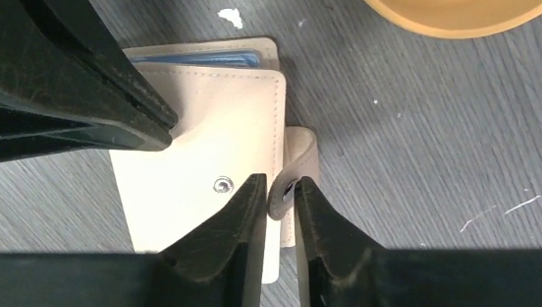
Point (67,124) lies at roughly 13.3 centimeters from the camera.
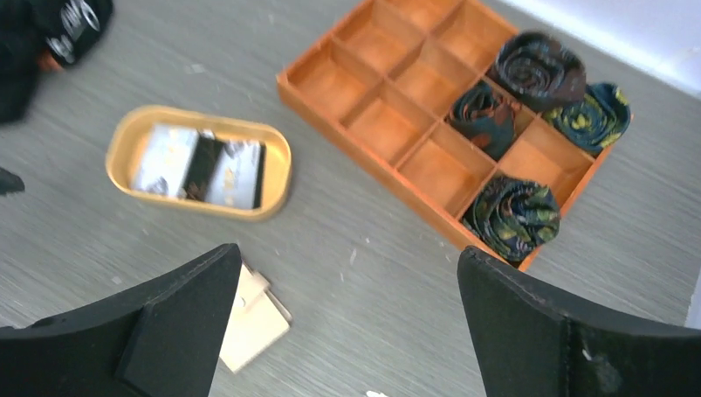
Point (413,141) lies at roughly 46.9 centimeters from the camera.
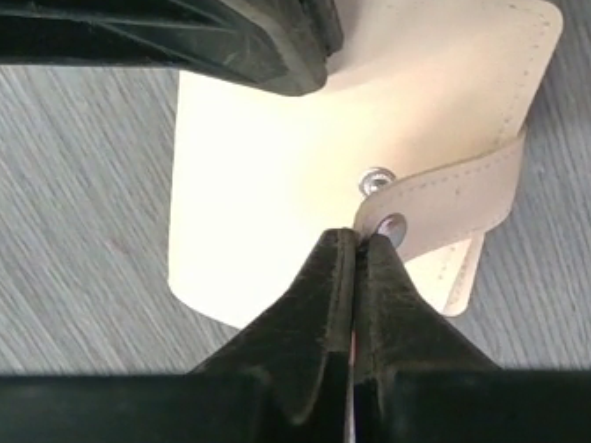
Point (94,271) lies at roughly 23.0 centimeters from the camera.
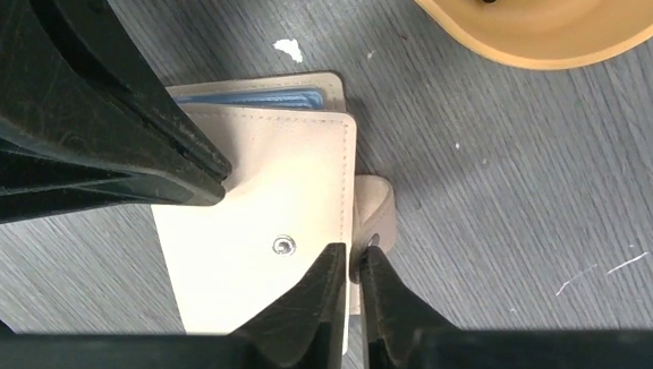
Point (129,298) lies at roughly 22.5 centimeters from the camera.
